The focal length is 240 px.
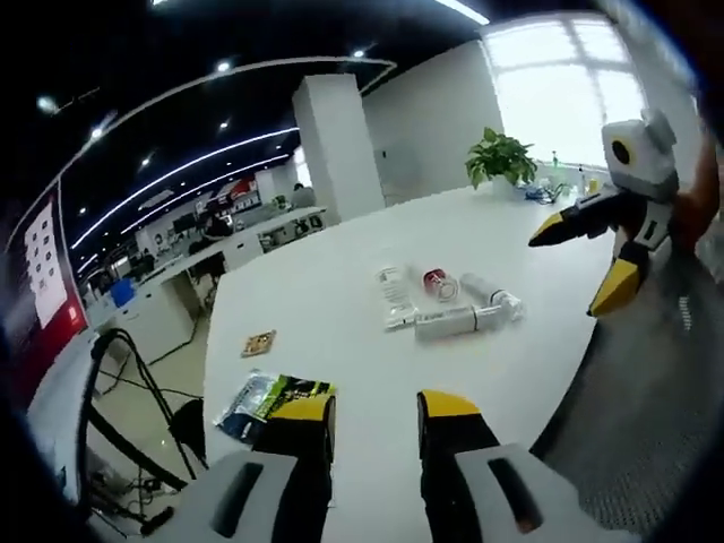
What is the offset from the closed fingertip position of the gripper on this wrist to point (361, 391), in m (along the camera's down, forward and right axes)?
(0.072, 0.133, -0.011)

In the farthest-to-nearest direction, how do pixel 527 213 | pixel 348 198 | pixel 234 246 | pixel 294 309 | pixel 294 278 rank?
pixel 348 198
pixel 234 246
pixel 527 213
pixel 294 278
pixel 294 309

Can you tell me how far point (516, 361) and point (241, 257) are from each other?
7.818 ft

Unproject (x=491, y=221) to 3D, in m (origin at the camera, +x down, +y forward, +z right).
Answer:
(-0.216, 0.708, 0.395)

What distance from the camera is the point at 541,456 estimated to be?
0.415ft

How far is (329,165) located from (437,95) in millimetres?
1671

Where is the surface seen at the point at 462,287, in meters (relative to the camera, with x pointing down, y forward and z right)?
(0.004, 0.391, 0.153)

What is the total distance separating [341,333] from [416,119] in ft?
10.910

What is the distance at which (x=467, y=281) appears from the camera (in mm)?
369

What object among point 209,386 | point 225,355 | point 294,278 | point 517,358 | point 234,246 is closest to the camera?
point 517,358

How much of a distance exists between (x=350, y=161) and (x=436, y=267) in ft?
8.792

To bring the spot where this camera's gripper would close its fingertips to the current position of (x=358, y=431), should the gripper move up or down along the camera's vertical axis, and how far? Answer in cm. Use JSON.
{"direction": "down", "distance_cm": 9.7}

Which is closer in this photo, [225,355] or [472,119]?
[225,355]

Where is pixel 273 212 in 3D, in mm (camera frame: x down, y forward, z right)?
(-1462, 4291, -1980)

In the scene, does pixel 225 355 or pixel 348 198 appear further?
pixel 348 198

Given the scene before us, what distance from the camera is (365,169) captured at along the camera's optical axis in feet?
9.219

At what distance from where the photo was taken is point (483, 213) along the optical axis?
2.667 feet

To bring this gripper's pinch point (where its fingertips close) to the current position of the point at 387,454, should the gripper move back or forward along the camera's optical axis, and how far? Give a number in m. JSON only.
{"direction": "forward", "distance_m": 0.056}

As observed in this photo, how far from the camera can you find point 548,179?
95.2 cm

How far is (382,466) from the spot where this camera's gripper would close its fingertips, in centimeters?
12.0

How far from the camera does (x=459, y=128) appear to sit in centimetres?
227.3

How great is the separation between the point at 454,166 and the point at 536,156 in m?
1.096

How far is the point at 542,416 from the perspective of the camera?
15.9 cm

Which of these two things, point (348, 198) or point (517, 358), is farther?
point (348, 198)

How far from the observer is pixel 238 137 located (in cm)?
348.7

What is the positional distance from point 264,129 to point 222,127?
104.3 centimetres

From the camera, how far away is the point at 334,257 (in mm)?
725
